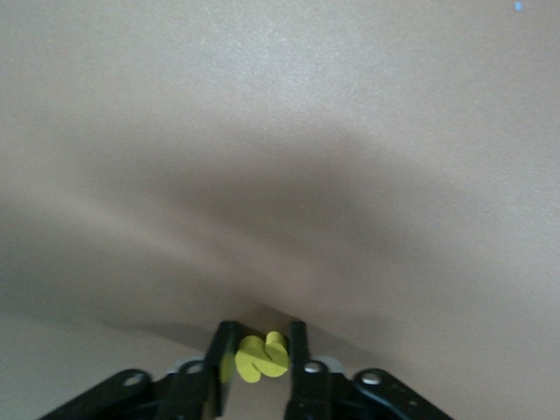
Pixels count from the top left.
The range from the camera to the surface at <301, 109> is 5in.
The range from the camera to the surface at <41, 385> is 6in.
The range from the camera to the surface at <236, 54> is 5in.
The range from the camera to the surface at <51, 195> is 5in.
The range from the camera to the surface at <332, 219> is 6in.
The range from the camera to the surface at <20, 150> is 5in.
